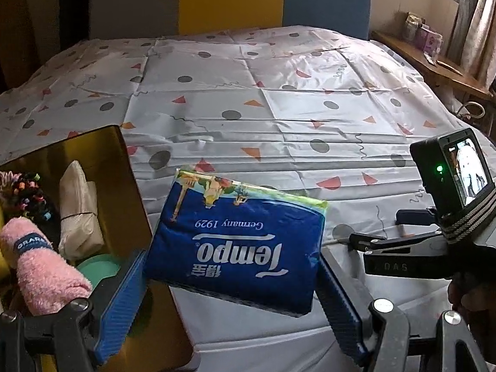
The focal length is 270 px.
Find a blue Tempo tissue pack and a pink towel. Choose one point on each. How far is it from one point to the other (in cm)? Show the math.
Blue Tempo tissue pack: pixel (229, 240), depth: about 10.6 cm
Pink towel: pixel (47, 281), depth: about 13.7 cm
Difference across the image: about 12.9 cm
Depth difference = 13.7 - 10.6 = 3.1 cm
Distance = sqrt(difference across the image^2 + depth difference^2) = sqrt(12.9^2 + 3.1^2) = 13.3 cm
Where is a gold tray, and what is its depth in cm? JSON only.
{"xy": [162, 345], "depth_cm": 17.8}
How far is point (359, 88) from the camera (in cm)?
51.5
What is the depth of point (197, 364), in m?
0.170
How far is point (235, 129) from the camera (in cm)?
39.0
